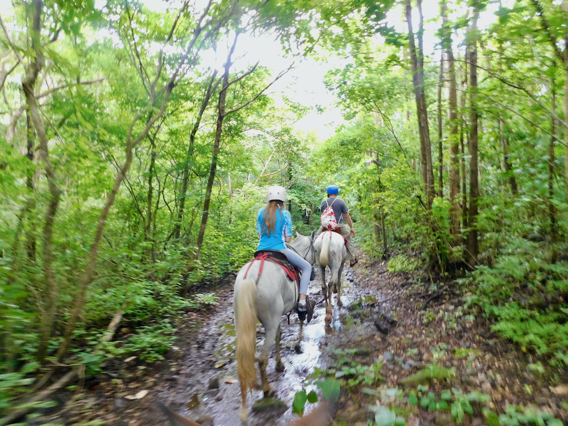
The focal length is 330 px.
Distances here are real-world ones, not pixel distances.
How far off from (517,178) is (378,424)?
461cm

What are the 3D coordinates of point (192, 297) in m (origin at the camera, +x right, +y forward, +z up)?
(-2.31, 8.48, -2.15)

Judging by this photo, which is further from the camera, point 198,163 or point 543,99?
point 198,163

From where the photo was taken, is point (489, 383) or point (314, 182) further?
point (314, 182)

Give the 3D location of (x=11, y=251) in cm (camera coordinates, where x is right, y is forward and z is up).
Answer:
(-316, 387, -44)

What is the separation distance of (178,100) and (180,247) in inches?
134

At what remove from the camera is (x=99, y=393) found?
3.93 m

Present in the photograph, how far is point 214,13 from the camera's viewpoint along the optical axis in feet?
20.2

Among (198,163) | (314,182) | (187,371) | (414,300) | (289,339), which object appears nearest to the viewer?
(187,371)

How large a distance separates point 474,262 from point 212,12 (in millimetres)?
6967

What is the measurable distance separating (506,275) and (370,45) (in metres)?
6.67

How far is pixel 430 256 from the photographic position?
7547 millimetres

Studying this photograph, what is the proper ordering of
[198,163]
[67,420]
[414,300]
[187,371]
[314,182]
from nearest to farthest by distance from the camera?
[67,420] < [187,371] < [414,300] < [198,163] < [314,182]

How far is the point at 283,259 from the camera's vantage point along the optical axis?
4.82m

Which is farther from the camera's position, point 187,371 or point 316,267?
point 316,267

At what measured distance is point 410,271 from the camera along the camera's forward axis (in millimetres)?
8766

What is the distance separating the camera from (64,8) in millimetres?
4160

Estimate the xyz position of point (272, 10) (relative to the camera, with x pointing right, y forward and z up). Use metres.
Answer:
(-0.23, 6.57, 3.99)

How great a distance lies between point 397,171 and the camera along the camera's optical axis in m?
8.29

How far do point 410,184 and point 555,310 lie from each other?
4155 mm

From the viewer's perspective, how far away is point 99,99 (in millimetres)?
6211

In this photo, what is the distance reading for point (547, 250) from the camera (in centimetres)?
476

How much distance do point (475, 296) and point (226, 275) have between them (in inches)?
298
